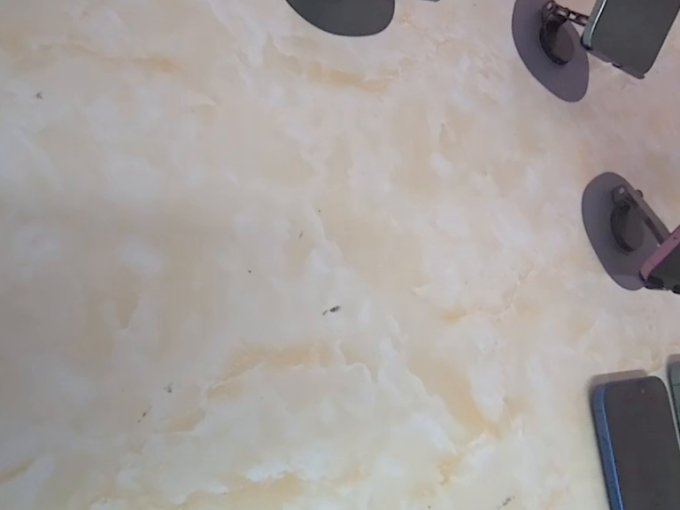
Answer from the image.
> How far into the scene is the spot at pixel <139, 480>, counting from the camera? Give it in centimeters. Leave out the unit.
23.0
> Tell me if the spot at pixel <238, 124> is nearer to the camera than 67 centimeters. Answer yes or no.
Yes.
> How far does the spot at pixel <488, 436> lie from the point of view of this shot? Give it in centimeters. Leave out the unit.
30.6
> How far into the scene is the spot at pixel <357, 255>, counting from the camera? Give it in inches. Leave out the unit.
11.8
